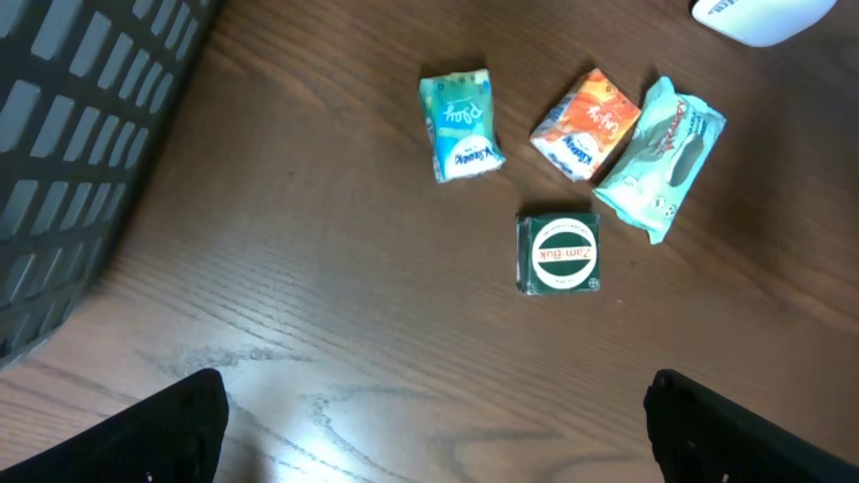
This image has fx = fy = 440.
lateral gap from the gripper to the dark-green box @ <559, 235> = 98 mm to the right.
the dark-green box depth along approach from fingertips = 238 mm.
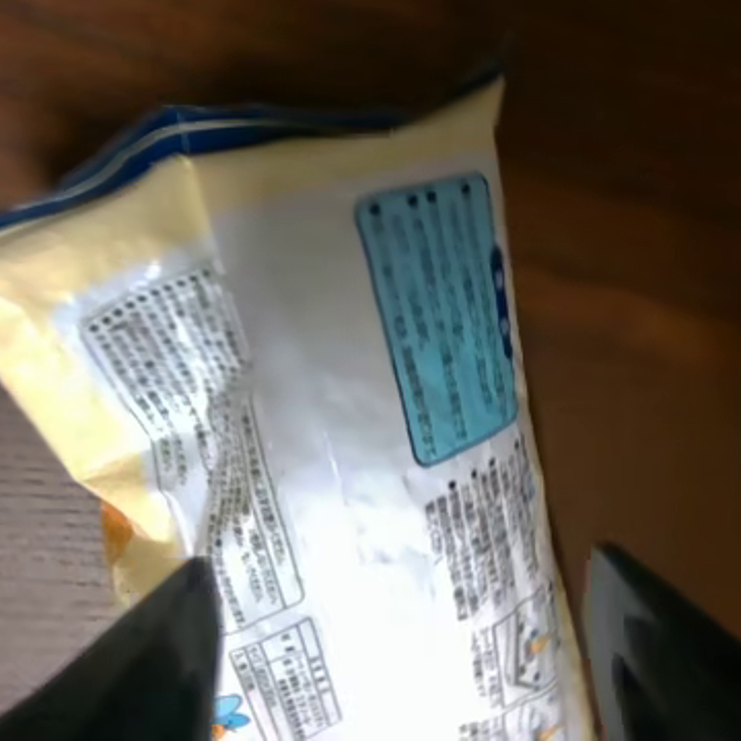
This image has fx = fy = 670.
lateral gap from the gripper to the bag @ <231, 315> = 31 mm to the left.
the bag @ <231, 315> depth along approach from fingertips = 53 mm.
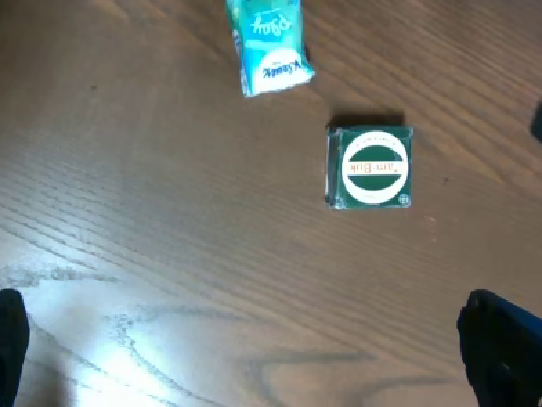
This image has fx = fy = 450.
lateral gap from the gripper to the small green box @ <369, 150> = 100 mm to the right.
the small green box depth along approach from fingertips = 240 mm.
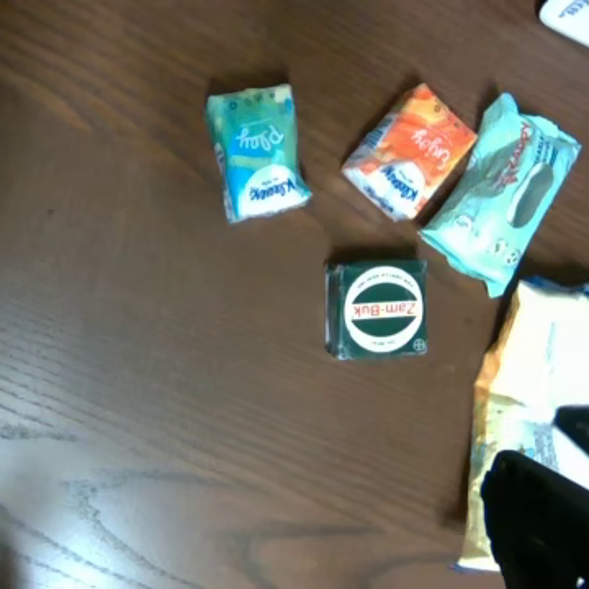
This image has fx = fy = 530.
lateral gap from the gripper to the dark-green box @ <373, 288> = 96 mm to the right.
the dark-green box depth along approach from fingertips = 237 mm.
